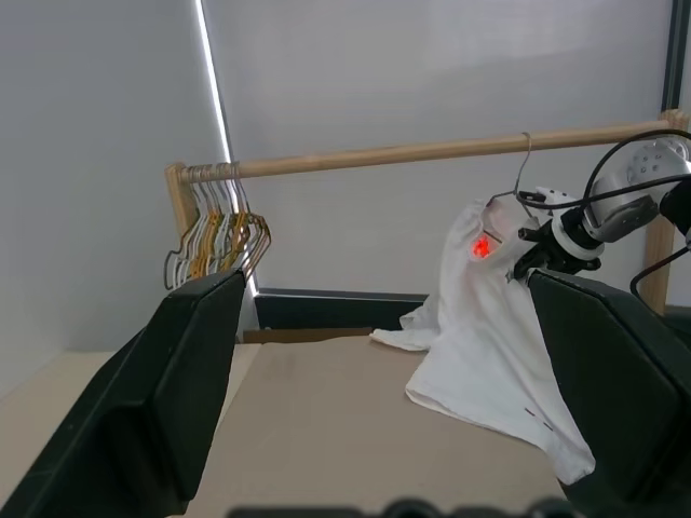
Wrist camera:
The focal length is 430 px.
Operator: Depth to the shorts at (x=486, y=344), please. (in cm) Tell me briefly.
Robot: The camera sees the shorts at (x=486, y=344) at a depth of 65.0 centimeters.
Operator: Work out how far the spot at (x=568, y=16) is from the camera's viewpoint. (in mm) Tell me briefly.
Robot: The spot at (x=568, y=16) is at a depth of 955 millimeters.
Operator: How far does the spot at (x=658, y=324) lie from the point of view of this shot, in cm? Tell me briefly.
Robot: The distance from the camera to the spot at (x=658, y=324) is 7.0 centimeters.
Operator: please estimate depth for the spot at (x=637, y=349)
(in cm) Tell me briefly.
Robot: From the lens, the spot at (x=637, y=349) is about 6.7 centimeters away.
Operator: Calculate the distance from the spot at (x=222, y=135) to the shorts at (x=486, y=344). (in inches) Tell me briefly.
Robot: The spot at (x=222, y=135) and the shorts at (x=486, y=344) sit about 40.8 inches from each other.
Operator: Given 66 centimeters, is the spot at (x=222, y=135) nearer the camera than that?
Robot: no
